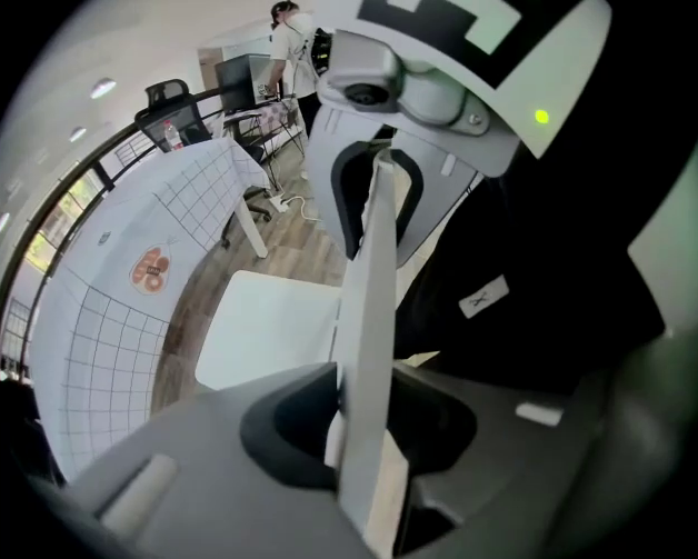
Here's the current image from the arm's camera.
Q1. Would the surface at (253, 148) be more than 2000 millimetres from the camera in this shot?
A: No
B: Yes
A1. A

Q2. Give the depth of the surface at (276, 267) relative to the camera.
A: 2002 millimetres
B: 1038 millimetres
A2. B

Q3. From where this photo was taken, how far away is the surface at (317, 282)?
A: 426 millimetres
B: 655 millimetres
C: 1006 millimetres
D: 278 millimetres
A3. C

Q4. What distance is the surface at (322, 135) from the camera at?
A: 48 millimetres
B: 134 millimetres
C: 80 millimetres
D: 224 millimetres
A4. C

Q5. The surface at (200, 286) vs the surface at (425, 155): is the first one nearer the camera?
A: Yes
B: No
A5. B

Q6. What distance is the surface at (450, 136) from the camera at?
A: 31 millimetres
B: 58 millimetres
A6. B

